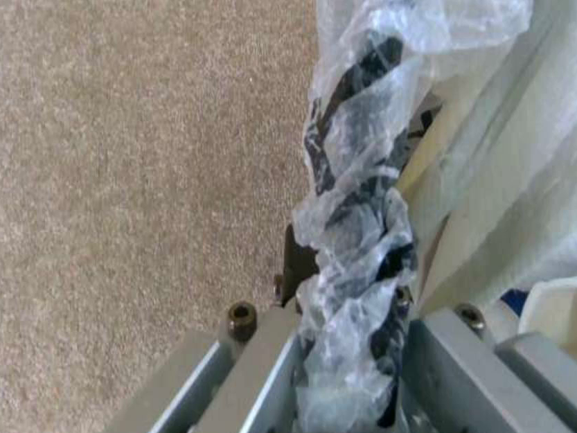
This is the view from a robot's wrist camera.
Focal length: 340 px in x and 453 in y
From the camera, how far is point (x=251, y=165)?
=> 33.1 centimeters.
Give me the range from the camera to point (x=231, y=264).
=> 32.0 centimeters.
Depth of point (x=93, y=228) from the viewer?
=> 32.0 centimeters.
what depth is point (x=3, y=56) at
=> 33.7 centimeters.
Distance of point (x=39, y=339) from the lens?
=> 30.8 centimeters.
How far into the scene is point (x=100, y=95), counting from the camera?
=> 33.5 centimeters.
